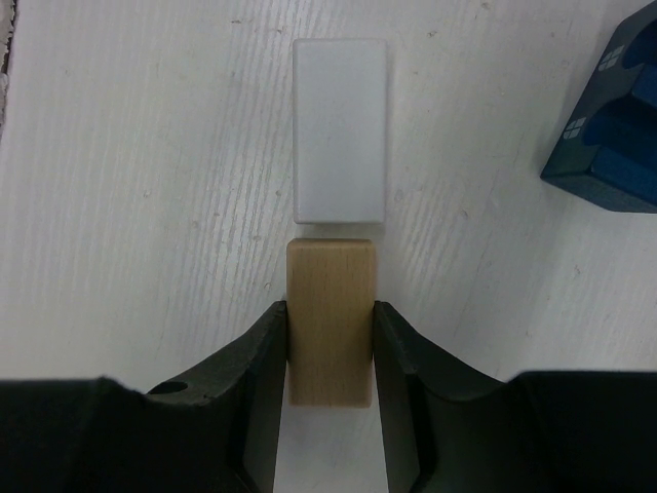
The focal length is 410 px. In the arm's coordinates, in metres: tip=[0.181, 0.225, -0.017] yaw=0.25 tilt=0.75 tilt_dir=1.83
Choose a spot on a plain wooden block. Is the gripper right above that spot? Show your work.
Plain wooden block: pixel (332, 272)
Going straight down, the gripper lands at: (333, 301)
Offset right in the picture ≈ -0.001 m
Offset up in the picture ≈ 0.014 m
Picture right, in the arm's axes = (cos(yaw), sin(yaw)) = (cos(0.25), sin(0.25)) = (0.969, 0.247)
Picture up, in the arm's axes = (-sin(yaw), cos(yaw)) = (-0.247, 0.969)
Move = offset right · picture right + offset up · picture up = -0.001 · (0.969, 0.247) + 0.014 · (-0.247, 0.969) = (-0.004, 0.013) m
New position = tip + move = (0.181, 0.225) + (-0.004, 0.013) = (0.177, 0.238) m
Length of the move = √((-0.004)² + 0.013²) = 0.014 m
Lined up (within 0.02 m)? 0.014 < 0.02, so yes
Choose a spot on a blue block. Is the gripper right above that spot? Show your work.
Blue block: pixel (603, 159)
Going straight down, the gripper lands at: (333, 301)
Offset right in the picture ≈ 0.077 m
Offset up in the picture ≈ 0.048 m
Picture right, in the arm's axes = (cos(yaw), sin(yaw)) = (cos(0.25), sin(0.25)) = (0.969, 0.247)
Picture up, in the arm's axes = (-sin(yaw), cos(yaw)) = (-0.247, 0.969)
Move = offset right · picture right + offset up · picture up = 0.077 · (0.969, 0.247) + 0.048 · (-0.247, 0.969) = (0.063, 0.066) m
New position = tip + move = (0.181, 0.225) + (0.063, 0.066) = (0.244, 0.291) m
Length of the move = √(0.063² + 0.066²) = 0.091 m
Lined up (within 0.02 m)? 0.091 ≥ 0.02, so no
